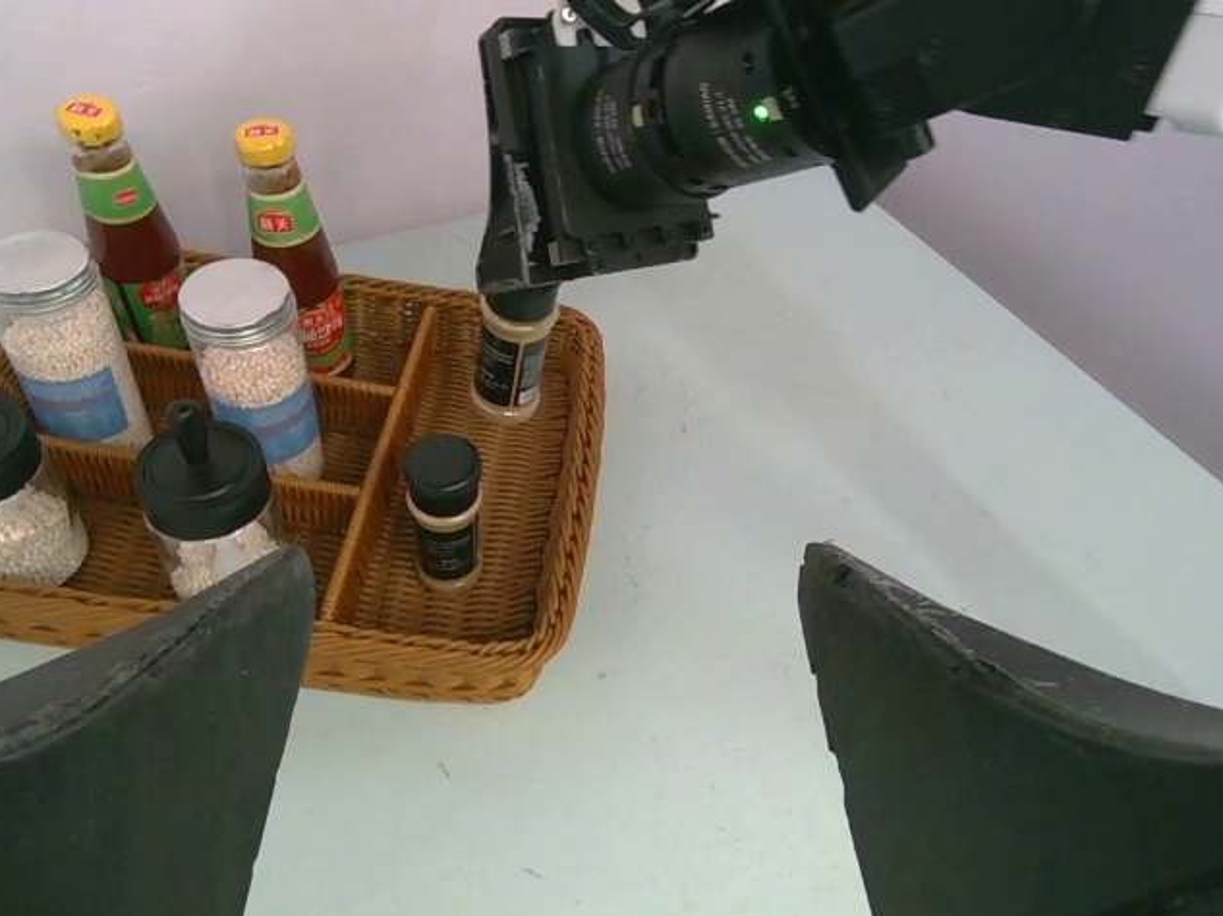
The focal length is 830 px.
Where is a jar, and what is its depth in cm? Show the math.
Location: (39, 288)
Edges: (20, 234), (100, 441)
Apparent size = √((100 - 20)² + (441 - 234)²) = 222 px
Actual size ≈ 12.3 cm
Depth = focal length · actual size / apparent size = 830 · 12.3 / 222 = 46.0 cm
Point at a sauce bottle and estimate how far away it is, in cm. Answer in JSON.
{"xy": [130, 232], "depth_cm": 51.0}
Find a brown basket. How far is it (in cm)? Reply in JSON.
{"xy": [414, 642], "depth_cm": 42.2}
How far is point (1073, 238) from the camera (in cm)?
75.2
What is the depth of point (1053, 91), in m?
0.205
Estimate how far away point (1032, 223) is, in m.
0.781
